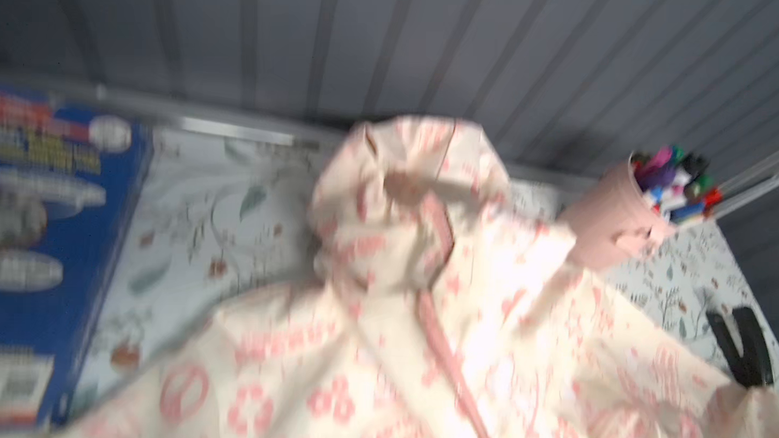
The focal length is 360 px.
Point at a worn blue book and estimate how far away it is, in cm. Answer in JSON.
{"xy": [37, 165], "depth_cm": 22.5}
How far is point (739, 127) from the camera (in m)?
0.537
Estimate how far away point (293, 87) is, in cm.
34.7
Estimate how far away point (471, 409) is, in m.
0.254
